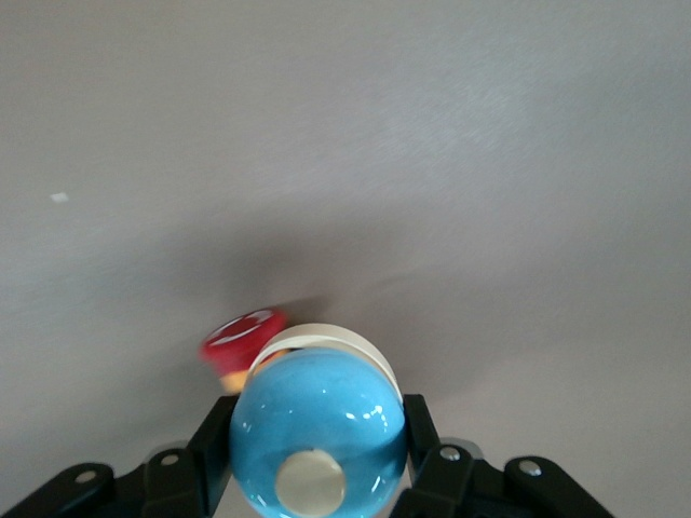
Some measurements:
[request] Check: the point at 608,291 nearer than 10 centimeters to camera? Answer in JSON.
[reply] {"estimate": false}
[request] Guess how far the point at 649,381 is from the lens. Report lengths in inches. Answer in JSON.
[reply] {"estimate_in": 8.5}
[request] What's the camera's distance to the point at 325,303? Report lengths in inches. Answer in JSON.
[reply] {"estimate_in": 8.2}
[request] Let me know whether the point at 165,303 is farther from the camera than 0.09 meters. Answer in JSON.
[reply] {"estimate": true}
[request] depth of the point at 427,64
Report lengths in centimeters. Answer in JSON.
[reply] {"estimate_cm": 19.0}
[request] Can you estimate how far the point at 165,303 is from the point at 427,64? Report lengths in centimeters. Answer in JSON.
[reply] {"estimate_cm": 17.0}
